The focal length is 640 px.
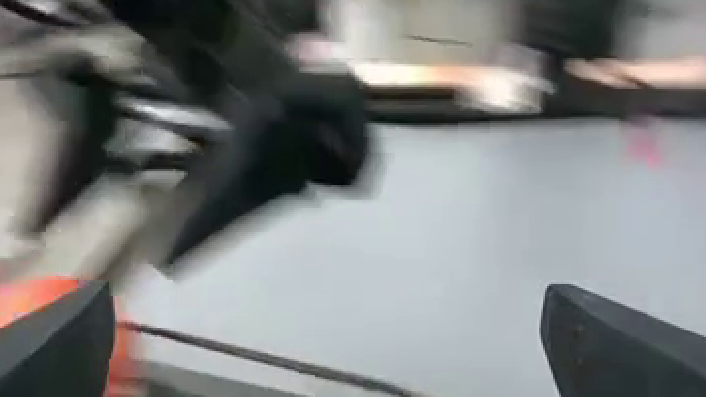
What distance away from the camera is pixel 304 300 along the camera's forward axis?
0.50 m

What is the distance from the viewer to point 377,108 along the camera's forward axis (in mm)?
752

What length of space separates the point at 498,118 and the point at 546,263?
246 mm

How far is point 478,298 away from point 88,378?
16.65 inches

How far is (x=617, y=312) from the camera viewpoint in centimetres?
9.7

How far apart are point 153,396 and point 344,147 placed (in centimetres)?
14.5

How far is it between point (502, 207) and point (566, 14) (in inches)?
7.94

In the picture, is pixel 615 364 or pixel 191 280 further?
pixel 191 280

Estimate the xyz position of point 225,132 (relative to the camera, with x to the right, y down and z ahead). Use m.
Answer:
(-0.055, -0.028, 0.271)

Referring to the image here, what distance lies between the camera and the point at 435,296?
0.49 meters

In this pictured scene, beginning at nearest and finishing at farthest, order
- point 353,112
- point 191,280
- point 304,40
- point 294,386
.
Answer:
point 353,112, point 304,40, point 294,386, point 191,280

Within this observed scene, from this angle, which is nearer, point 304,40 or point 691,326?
point 304,40

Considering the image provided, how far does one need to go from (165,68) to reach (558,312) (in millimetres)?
231

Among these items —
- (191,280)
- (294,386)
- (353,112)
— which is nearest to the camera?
(353,112)

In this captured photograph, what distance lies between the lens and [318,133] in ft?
0.86

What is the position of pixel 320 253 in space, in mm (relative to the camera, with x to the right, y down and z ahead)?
(-29, 46, 548)

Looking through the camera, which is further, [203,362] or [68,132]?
[203,362]

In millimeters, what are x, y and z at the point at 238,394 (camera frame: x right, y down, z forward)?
(-77, 131, 425)

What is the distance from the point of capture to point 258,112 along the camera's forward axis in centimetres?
26.4

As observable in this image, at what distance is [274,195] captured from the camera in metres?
0.27

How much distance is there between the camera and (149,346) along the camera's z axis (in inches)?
18.34

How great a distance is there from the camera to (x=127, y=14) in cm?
27.0

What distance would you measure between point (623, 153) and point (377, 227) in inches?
9.92
